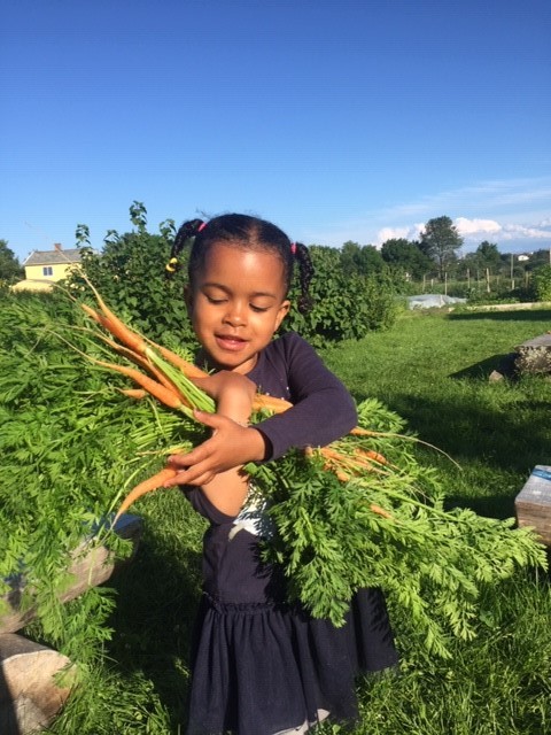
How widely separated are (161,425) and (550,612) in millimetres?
2223

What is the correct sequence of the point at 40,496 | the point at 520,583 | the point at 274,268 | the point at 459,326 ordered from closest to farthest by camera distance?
the point at 40,496 < the point at 274,268 < the point at 520,583 < the point at 459,326

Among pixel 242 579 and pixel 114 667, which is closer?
pixel 242 579

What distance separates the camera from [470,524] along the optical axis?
180 centimetres

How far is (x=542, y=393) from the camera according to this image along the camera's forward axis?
290 inches

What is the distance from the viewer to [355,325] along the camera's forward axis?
579 inches

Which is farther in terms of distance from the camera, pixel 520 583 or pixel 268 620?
pixel 520 583

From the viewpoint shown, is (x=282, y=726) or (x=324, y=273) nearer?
(x=282, y=726)

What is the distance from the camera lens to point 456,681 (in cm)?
259

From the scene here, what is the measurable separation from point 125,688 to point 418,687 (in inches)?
53.1

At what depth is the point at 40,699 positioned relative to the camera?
2566 mm

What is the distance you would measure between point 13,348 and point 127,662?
7.03 feet

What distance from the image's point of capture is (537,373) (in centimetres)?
816

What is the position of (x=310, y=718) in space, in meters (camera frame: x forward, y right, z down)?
(1.94, 0.11, 1.11)

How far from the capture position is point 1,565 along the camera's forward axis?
142 centimetres

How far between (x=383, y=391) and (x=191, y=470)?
7.05m

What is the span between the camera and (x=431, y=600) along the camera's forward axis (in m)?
1.91

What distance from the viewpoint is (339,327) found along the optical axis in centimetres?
1422

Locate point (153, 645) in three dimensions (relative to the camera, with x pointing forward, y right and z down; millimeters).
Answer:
(3240, -645, 1469)

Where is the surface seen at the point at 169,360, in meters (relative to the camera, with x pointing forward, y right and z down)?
(1.72, -0.30, -0.02)

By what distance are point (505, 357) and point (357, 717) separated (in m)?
7.74

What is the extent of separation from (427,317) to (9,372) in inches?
924

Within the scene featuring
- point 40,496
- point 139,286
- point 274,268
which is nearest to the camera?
point 40,496
